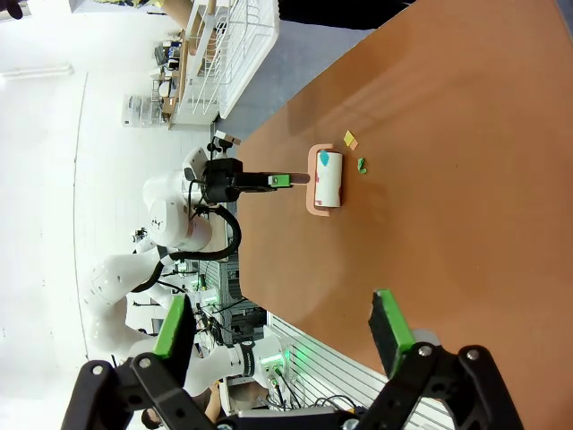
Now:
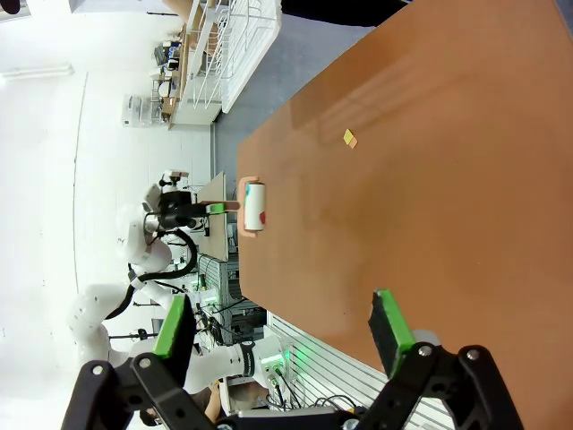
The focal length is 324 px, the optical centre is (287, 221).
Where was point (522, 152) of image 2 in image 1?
[521, 154]
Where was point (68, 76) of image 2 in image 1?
[68, 76]
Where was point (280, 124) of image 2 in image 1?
[280, 125]
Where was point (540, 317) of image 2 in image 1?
[539, 318]
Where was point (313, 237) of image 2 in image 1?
[313, 238]
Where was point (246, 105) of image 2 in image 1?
[246, 105]
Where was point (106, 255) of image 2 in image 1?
[106, 255]
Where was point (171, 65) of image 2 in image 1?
[171, 65]
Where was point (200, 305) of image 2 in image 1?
[200, 304]
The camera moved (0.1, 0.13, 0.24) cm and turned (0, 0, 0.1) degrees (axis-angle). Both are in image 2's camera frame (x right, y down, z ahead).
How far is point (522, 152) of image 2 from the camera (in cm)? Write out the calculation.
Match in image 1: (521, 154)
Lens distortion: too large to triangulate
Depth ~ 28.1 cm
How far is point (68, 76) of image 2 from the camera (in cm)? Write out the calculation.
Match in image 1: (68, 76)
Lens distortion: too large to triangulate
Depth ~ 334.1 cm
